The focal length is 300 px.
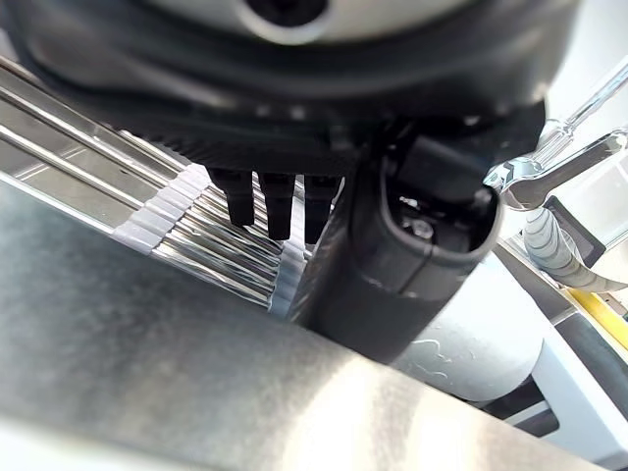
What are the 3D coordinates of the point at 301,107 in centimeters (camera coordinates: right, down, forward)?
(-0.4, -2.3, 4.8)

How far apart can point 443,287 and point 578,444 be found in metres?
0.14

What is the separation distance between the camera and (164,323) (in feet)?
0.18

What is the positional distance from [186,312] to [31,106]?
0.681 ft

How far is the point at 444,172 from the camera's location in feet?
0.17

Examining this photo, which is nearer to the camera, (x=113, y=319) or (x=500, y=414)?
(x=113, y=319)

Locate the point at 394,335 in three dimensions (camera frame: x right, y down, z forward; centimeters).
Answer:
(1.4, 1.8, 6.1)

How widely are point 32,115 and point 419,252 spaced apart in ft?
0.76

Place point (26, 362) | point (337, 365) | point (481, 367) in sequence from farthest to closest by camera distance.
point (481, 367)
point (337, 365)
point (26, 362)

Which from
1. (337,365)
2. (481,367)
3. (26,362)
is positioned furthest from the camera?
(481,367)

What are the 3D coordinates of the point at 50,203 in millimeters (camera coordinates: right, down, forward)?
(-137, -21, 146)

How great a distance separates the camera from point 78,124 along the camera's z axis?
18.3cm

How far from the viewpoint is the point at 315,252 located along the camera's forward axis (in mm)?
76

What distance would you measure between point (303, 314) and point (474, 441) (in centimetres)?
4.5

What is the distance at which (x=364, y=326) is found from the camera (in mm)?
61

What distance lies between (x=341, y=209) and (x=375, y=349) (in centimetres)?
3.1

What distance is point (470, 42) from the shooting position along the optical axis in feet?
0.13

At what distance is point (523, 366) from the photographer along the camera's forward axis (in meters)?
0.14

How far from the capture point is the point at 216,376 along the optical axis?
0.164 feet

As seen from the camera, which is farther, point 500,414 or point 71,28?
point 500,414

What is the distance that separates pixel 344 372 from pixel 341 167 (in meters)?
0.05

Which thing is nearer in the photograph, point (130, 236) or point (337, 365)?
point (337, 365)

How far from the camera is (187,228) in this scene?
6.40 inches
